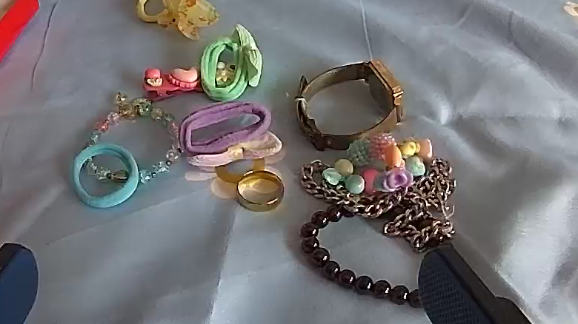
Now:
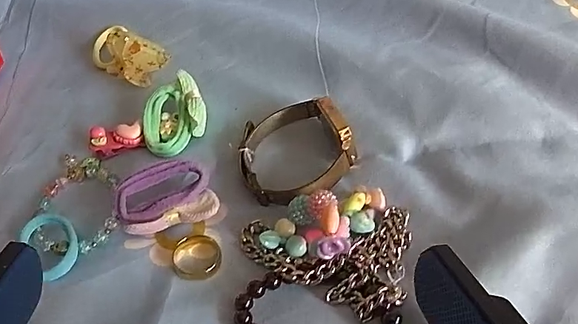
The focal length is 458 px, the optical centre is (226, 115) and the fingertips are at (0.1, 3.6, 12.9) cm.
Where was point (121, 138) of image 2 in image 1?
[177, 81]
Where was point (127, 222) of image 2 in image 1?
[192, 153]
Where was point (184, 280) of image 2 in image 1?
[248, 210]
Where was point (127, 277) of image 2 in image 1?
[188, 206]
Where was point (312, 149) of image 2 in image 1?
[361, 105]
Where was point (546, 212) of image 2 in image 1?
[566, 173]
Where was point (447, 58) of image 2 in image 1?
[477, 43]
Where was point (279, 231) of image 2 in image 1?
[339, 170]
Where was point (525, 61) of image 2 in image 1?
[544, 53]
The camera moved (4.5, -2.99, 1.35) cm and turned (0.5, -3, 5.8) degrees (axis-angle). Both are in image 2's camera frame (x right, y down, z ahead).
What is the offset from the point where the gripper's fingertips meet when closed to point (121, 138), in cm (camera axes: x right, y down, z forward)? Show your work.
Match in image 1: (177, 81)
Lens distortion: small
Without the rotation = (177, 81) rotated by (-0.5, 3, -5.8) degrees = (198, 89)
Parallax in x = 198 − 121 = 77 px
Pixels from centre = 198 − 226 = -28 px
Depth = (focal length × move right − pixels from centre × move ahead) ÷ parallax = (458 × 4.5 − (-28) × 1.35) ÷ 77 = (2061 − (-37.8)) ÷ 77 = 2098.8 ÷ 77 = 27.3 cm
Right of the camera = (x − centre x) × depth ÷ focal length = (121 − 226) × 27.3 ÷ 458 = -6.3 cm
Down from the camera = (y − centre y) × depth ÷ focal length = (138 − 115) × 27.3 ÷ 458 = 1.4 cm
From the fingertips = (right, down, depth) − fingertips = (-6.3, 1.4, 27.3) − (0.1, 3.6, 12.9) = (-6.4, -2.2, 14.4) cm
Between the fingers? no
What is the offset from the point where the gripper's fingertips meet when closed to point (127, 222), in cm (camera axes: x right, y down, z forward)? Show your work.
Match in image 1: (192, 153)
Lens distortion: small
Without the rotation = (192, 153) rotated by (-0.5, 3, -5.8) degrees = (220, 159)
Parallax in x = 220 − 127 = 93 px
Pixels from centre = 220 − 226 = -6 px
Depth = (focal length × move right − pixels from centre × move ahead) ÷ parallax = (458 × 4.5 − (-6) × 1.35) ÷ 93 = (2061 − (-8.1)) ÷ 93 = 2069.1 ÷ 93 = 22.2 cm
Right of the camera ≈ -5.0 cm
Down from the camera ≈ 5.4 cm
From the fingertips = (right, down, depth) − fingertips = (-5.0, 5.4, 22.2) − (0.1, 3.6, 12.9) = (-5.1, 1.8, 9.3) cm
Between the fingers? no
